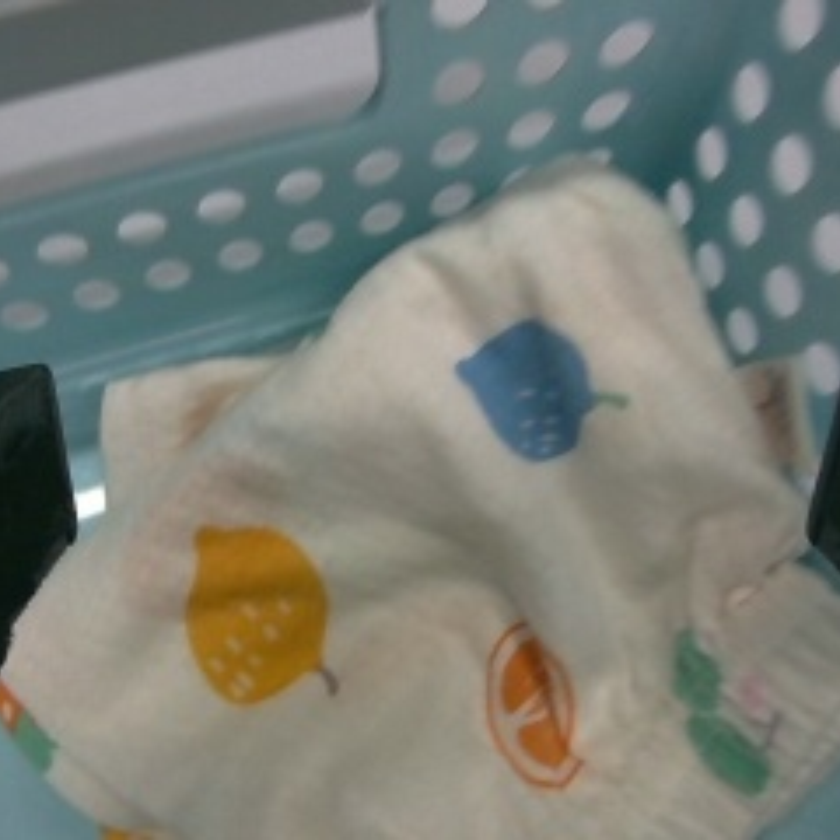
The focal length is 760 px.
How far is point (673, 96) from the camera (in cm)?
13.9
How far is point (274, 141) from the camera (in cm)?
13.6
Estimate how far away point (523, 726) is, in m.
0.135
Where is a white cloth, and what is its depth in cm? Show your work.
Pixel: (470, 579)
Endpoints: (63, 796), (805, 425)
Size in the image = √((805 − 63)² + (796 − 425)²) = 830 px
Actual size ≈ 15.1 cm
Distance = focal length × actual size ÷ size in the image = 760 × 15.1 ÷ 830 = 13.8 cm
